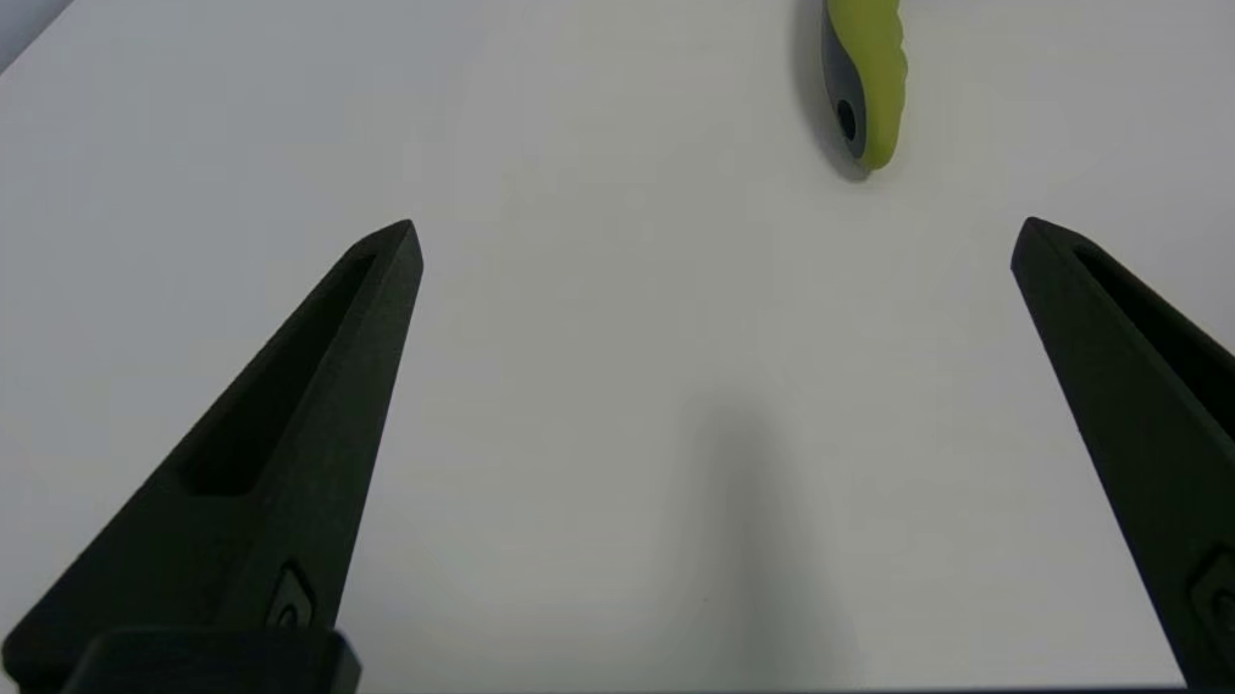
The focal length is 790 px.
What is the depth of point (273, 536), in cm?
7.1
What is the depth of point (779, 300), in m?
0.232
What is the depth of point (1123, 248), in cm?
24.5
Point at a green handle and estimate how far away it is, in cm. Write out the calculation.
Pixel: (865, 60)
Edges: (823, 50), (902, 50)
Size in pixels = 902 − 823 = 79 px
Physical size ≈ 2.7 cm
Depth = focal length × physical size / size in pixels = 790 × 2.7 / 79 = 27.0 cm
